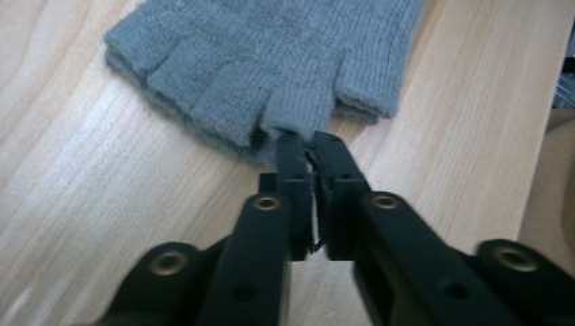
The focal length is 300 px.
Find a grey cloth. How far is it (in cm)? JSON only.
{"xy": [248, 65], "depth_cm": 11.5}
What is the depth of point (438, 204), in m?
0.14
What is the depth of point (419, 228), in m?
0.06
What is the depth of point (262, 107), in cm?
11.1
